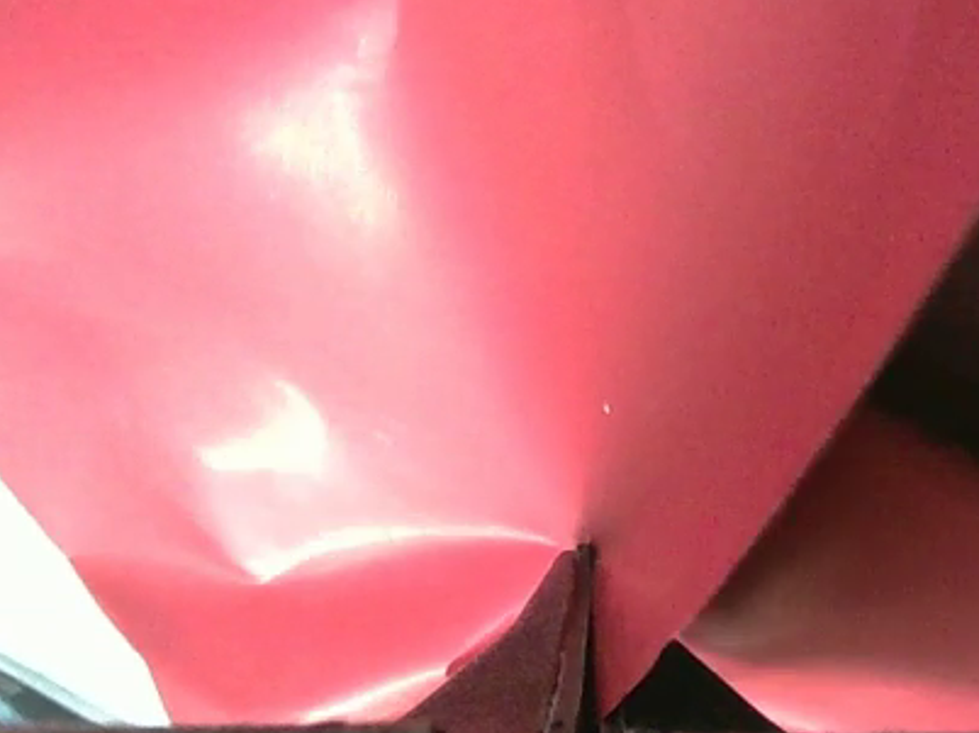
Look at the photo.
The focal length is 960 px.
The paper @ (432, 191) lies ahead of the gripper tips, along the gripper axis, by 1.2 inches.
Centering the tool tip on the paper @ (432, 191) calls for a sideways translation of 0.9 inches to the left.
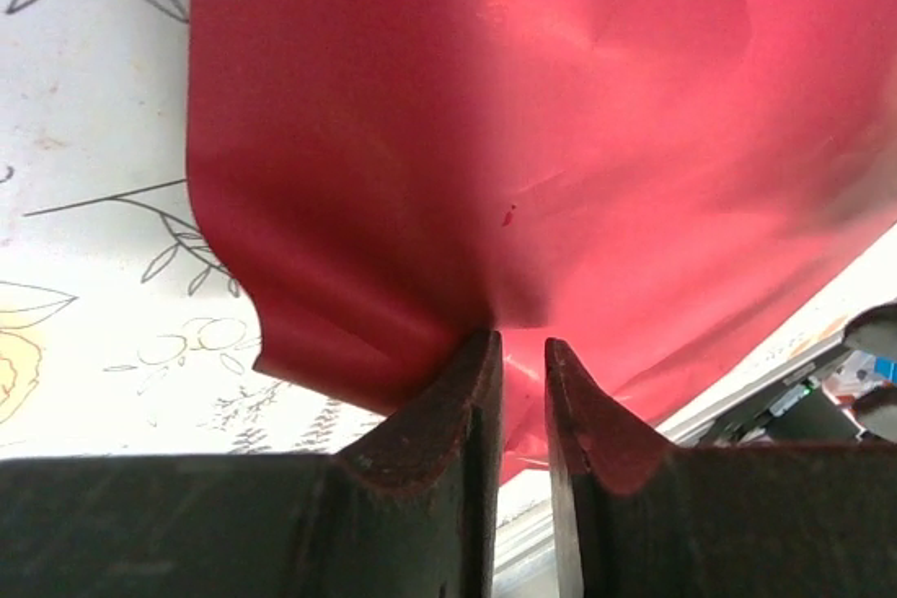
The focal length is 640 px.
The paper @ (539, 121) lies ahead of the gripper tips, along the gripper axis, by 0.5 inches.
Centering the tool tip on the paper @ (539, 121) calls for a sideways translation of 0.1 inches to the right.
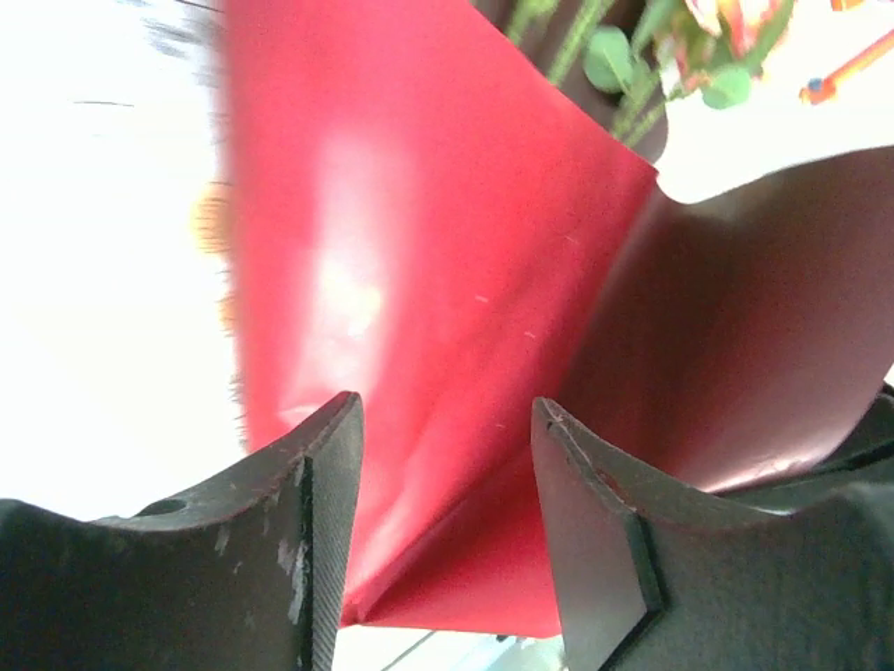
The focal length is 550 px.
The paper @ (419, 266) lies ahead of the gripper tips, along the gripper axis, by 4.3 inches.
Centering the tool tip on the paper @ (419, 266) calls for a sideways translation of 0.5 inches to the left.
